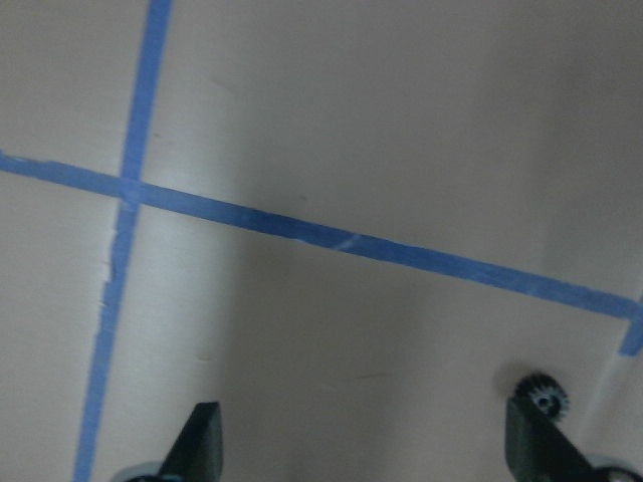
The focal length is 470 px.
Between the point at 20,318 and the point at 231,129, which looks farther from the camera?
the point at 20,318

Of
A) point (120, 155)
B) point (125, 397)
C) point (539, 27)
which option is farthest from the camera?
point (125, 397)

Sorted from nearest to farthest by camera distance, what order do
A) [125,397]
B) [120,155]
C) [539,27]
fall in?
[539,27] < [120,155] < [125,397]

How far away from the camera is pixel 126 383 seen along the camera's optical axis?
22.4cm

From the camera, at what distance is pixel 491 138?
0.624 feet

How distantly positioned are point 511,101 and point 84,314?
21.0 centimetres

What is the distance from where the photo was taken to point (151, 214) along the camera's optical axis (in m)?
0.206

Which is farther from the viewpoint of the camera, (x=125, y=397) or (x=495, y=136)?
(x=125, y=397)

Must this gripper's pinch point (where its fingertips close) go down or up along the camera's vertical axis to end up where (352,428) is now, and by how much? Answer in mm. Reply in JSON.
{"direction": "down", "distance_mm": 31}

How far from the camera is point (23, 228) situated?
211 mm

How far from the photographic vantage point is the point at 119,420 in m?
0.229

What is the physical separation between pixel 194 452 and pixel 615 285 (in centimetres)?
18.1

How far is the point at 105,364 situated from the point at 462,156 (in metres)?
0.189

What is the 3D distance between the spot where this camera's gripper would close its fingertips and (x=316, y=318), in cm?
5.9

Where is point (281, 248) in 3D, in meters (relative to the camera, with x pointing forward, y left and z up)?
(0.206, 0.019, -0.002)

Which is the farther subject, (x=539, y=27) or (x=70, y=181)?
(x=70, y=181)

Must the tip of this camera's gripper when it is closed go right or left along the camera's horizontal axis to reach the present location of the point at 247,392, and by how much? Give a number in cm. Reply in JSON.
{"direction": "left", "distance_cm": 4.9}

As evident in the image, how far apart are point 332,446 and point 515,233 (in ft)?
0.433

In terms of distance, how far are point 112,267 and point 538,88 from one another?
0.198 meters

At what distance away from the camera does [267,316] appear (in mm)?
214

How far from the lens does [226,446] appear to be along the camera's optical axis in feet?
0.750

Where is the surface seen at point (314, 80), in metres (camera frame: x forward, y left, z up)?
(0.190, 0.004, 0.066)

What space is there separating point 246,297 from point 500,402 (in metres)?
0.126

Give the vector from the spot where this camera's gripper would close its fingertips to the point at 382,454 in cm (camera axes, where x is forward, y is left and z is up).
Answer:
(6.5, -1.6, -4.5)

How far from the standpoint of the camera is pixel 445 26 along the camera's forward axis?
0.183m

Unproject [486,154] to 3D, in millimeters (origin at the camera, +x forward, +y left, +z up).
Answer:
(191, -67, 37)

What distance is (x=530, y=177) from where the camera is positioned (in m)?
0.192
